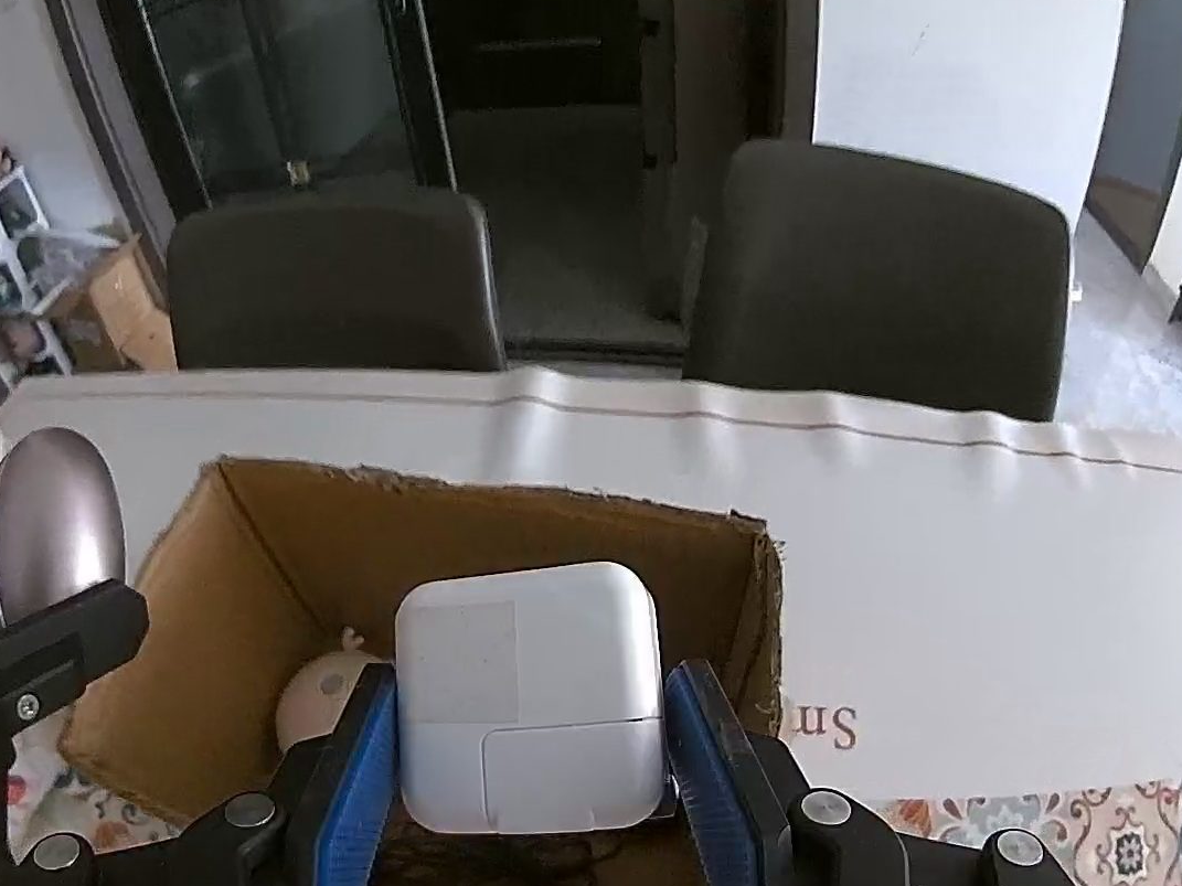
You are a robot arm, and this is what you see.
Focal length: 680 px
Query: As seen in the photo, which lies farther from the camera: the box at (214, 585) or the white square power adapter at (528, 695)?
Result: The box.
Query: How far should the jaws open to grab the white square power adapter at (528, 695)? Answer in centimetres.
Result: 4.2 centimetres.
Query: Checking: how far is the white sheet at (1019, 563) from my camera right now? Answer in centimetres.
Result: 35.9 centimetres.
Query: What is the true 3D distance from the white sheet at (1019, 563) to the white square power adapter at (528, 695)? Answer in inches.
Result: 16.0 inches.
